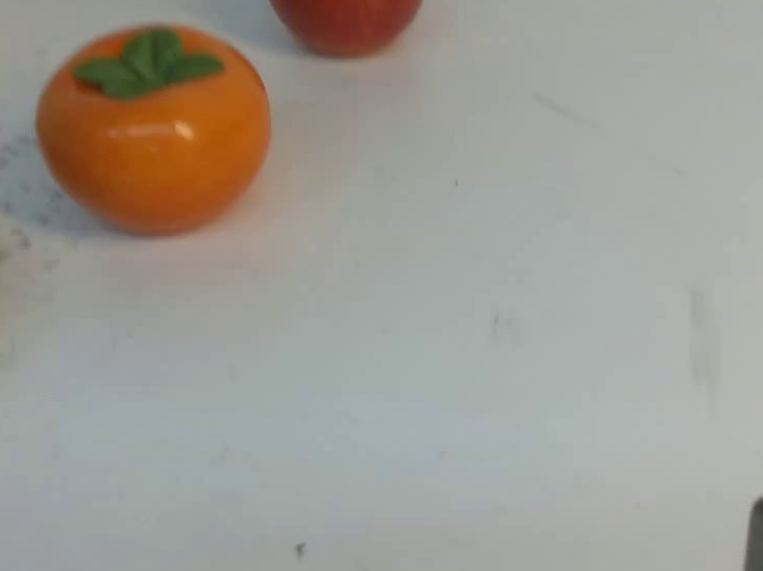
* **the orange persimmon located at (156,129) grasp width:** 3.1 inches
